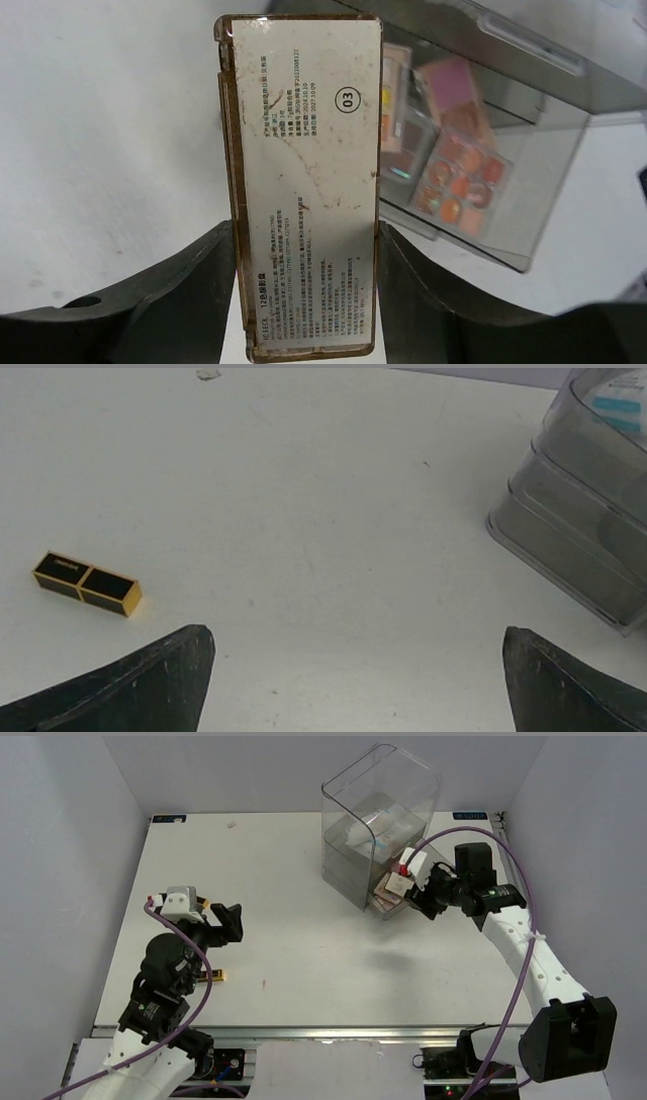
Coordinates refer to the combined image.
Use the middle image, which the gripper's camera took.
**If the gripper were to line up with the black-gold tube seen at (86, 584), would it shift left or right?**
Left.

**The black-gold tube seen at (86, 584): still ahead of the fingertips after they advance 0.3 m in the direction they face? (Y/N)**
N.

